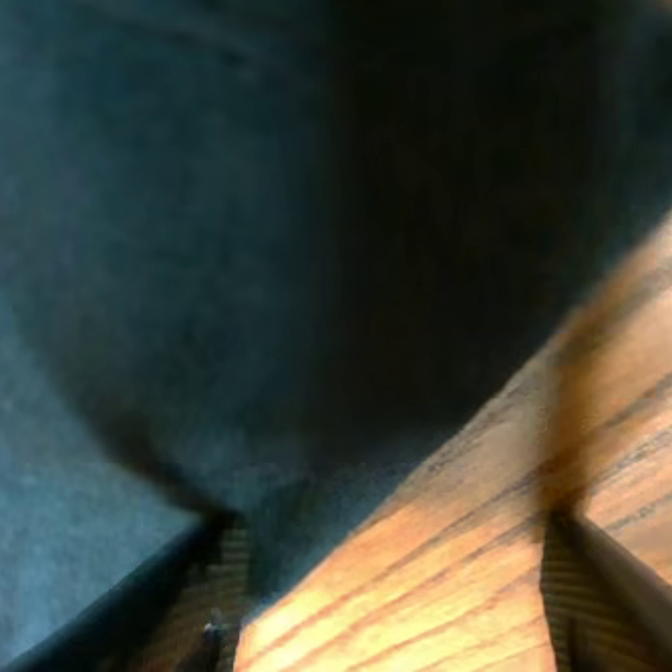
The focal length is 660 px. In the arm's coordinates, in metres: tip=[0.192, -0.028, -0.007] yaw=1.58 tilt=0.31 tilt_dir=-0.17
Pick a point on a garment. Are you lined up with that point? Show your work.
Garment: at (200, 200)
Where the gripper would land: (392, 526)
Error right in the picture ≈ -0.017 m
Error up in the picture ≈ 0.056 m
Picture right, in the arm's axes = (cos(yaw), sin(yaw)) = (cos(1.58), sin(1.58)) = (-0.009, 1.000)
Picture up, in the arm's axes = (-sin(yaw), cos(yaw)) = (-1.000, -0.009)
Move = error right · picture right + error up · picture up = -0.017 · (-0.009, 1.000) + 0.056 · (-1.000, -0.009) = (-0.056, -0.018) m
Goal = tip + move = (0.192, -0.028) + (-0.056, -0.018) = (0.136, -0.046) m
Length of the move = √((-0.056)² + (-0.018)²) = 0.059 m
Lined up (within 0.02 m)? 0.059 ≥ 0.02, so no
